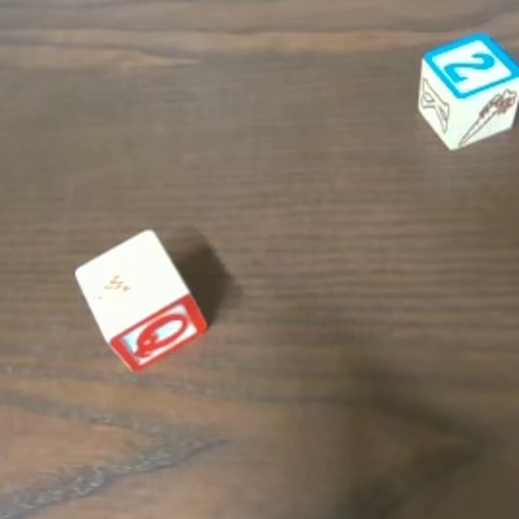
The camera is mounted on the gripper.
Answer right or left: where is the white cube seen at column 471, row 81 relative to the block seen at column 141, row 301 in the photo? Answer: right
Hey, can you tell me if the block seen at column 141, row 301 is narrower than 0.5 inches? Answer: No.
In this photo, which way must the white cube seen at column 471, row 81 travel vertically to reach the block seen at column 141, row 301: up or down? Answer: down
